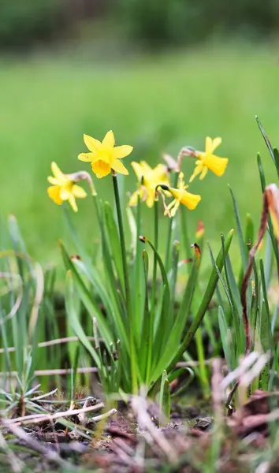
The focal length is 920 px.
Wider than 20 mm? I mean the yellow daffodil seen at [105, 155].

yep

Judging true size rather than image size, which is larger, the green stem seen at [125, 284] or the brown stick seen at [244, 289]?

the green stem

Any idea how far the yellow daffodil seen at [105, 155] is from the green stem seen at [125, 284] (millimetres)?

~128 mm

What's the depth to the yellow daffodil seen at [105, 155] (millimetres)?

~766 mm

